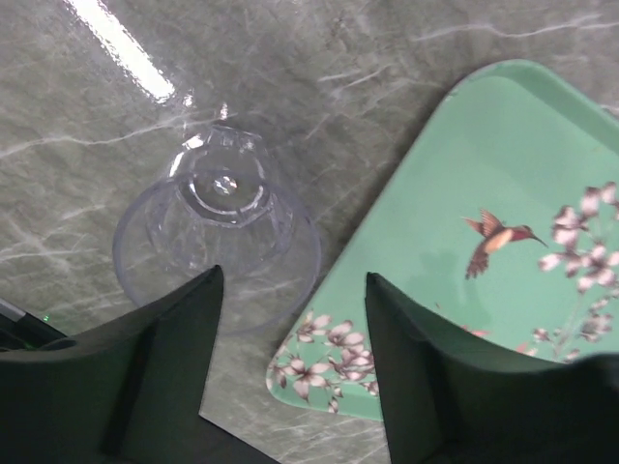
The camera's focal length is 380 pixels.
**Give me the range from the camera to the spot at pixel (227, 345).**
30.6 cm

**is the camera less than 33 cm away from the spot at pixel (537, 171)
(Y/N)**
Y

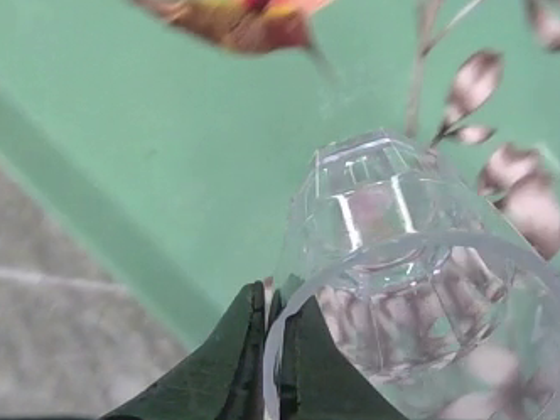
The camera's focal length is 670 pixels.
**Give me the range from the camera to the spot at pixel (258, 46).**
20.7 cm

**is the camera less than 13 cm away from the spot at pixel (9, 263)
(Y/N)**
N

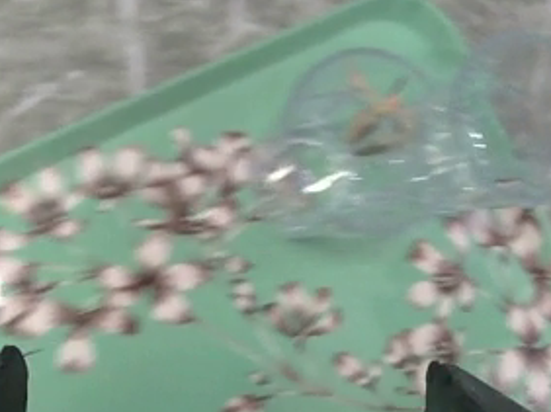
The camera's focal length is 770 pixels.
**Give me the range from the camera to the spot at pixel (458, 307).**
44.4 cm

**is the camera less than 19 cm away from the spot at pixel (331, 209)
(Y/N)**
N

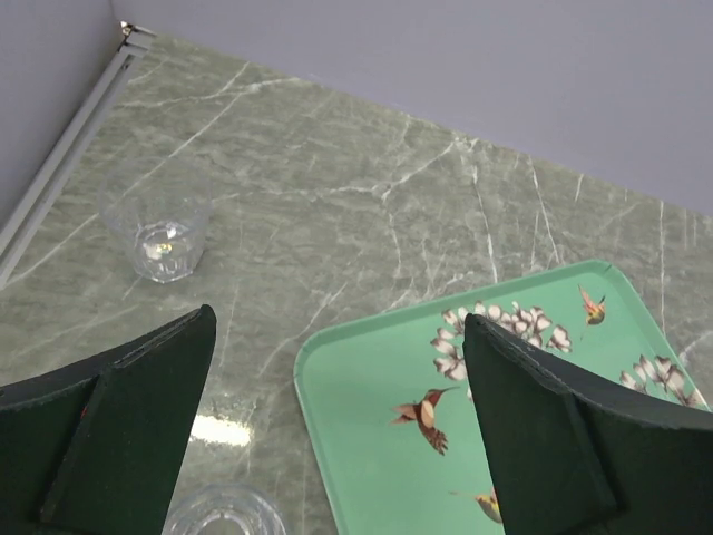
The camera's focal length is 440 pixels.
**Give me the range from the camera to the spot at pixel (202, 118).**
50.3 cm

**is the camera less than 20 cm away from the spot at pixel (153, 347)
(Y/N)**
Y

